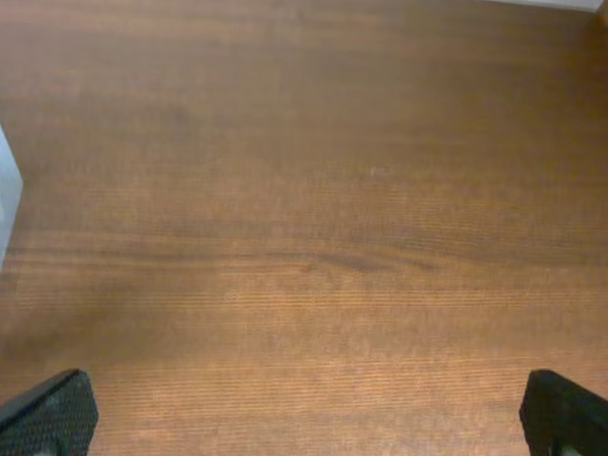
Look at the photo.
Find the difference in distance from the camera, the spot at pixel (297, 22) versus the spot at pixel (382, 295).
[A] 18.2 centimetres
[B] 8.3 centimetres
A
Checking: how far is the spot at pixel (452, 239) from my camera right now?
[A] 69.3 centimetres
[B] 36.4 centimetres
B
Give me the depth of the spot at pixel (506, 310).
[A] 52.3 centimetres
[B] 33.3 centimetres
B
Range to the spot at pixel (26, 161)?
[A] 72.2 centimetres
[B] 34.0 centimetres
B
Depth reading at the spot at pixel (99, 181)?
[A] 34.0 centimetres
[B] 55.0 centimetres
A
